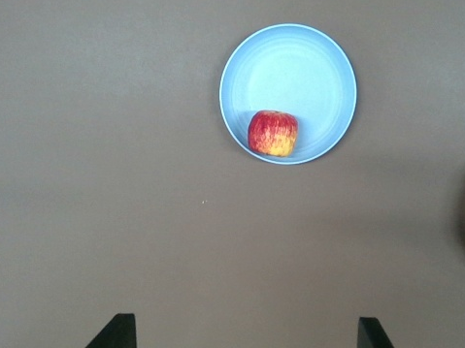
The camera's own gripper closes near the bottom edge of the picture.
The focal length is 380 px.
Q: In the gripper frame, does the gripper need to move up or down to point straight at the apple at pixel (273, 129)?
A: up
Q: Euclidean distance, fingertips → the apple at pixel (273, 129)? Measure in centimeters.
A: about 38.5 centimeters
